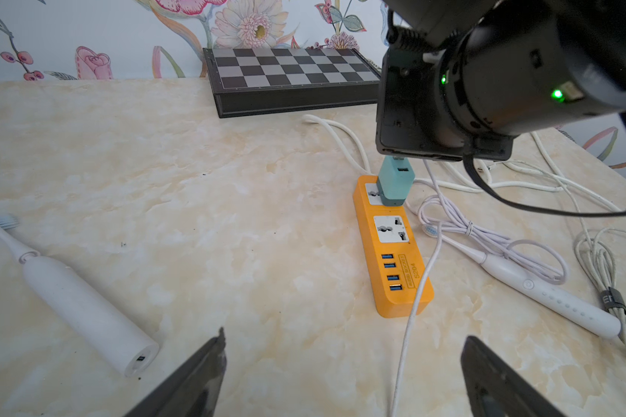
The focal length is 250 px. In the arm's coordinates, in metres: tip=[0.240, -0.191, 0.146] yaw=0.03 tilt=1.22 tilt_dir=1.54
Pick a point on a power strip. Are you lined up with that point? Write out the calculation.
Power strip: pixel (394, 262)
Where the gripper would land if lowered straight down: (315, 406)
Offset right in the image ~ 0.068 m
Offset up in the image ~ 0.105 m
Image right, in the arm's axes = (cos(yaw), sin(yaw)) = (cos(0.03), sin(0.03)) = (1.000, 0.030)
Image up, in the arm's axes = (-sin(yaw), cos(yaw)) = (-0.030, 1.000)
Move = offset right * image right + offset up * image up = 0.068 * (1.000, 0.030) + 0.105 * (-0.030, 1.000) = (0.065, 0.107) m
Target = tip + move = (0.240, -0.191) + (0.065, 0.107) = (0.305, -0.084) m
Length of the move = sqrt(0.065**2 + 0.107**2) = 0.125 m
Lined up (within 0.02 m)? 0.125 >= 0.02, so no
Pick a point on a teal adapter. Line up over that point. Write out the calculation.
Teal adapter: pixel (394, 184)
Where the gripper would land if lowered straight down: (315, 406)
Offset right in the image ~ 0.068 m
Offset up in the image ~ 0.176 m
Image right, in the arm's axes = (cos(yaw), sin(yaw)) = (cos(0.03), sin(0.03)) = (1.000, 0.030)
Image up, in the arm's axes = (-sin(yaw), cos(yaw)) = (-0.030, 1.000)
Move = offset right * image right + offset up * image up = 0.068 * (1.000, 0.030) + 0.176 * (-0.030, 1.000) = (0.063, 0.178) m
Target = tip + move = (0.240, -0.191) + (0.063, 0.178) = (0.303, -0.013) m
Length of the move = sqrt(0.063**2 + 0.178**2) = 0.189 m
Already lined up (within 0.02 m)? 0.189 >= 0.02, so no
